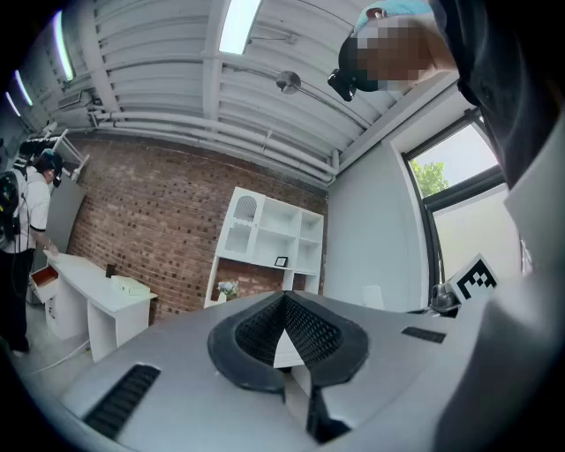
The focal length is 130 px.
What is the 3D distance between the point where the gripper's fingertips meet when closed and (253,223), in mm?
1077

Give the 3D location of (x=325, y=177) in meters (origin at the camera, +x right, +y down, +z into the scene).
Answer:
(0.579, -0.646, 1.716)

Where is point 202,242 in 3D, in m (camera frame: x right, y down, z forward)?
(-0.814, 0.184, 1.228)

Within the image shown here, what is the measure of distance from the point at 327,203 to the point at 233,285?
5.646ft

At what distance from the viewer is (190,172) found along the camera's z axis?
1.344 meters

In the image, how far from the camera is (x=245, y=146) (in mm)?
1405

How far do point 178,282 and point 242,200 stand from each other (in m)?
1.013

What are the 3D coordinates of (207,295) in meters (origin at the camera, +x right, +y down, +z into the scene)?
(-0.587, 0.552, 0.879)

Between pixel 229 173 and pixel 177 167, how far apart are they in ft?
2.166

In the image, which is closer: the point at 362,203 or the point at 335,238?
the point at 362,203

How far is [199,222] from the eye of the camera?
1264mm

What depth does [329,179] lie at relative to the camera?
1748 mm

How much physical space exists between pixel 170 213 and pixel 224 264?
0.796m

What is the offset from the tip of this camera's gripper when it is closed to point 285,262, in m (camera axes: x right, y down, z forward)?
(0.019, 0.331, 1.186)

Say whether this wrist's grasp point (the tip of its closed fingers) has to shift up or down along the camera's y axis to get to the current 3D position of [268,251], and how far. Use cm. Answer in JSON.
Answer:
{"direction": "down", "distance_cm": 23.5}

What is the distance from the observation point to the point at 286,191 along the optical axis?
1783 millimetres

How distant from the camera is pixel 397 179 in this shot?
1013 mm

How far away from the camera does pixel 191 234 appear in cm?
120.1

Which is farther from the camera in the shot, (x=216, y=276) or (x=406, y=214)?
(x=216, y=276)

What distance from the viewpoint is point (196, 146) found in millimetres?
1441

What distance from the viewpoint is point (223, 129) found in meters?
1.184

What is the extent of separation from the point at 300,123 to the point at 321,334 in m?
1.912

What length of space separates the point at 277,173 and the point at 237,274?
4.600 ft

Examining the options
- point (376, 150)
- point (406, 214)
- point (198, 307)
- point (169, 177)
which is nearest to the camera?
point (406, 214)

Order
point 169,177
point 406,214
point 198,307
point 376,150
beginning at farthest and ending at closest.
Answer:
point 376,150
point 169,177
point 198,307
point 406,214

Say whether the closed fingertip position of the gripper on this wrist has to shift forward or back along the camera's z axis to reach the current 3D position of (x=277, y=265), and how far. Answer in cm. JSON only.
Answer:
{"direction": "forward", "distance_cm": 123.5}

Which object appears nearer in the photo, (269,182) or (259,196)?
(259,196)
